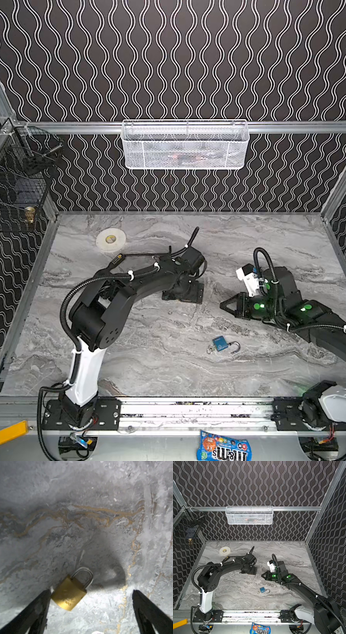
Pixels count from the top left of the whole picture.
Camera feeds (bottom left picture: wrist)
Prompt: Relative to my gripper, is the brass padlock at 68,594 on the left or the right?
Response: left

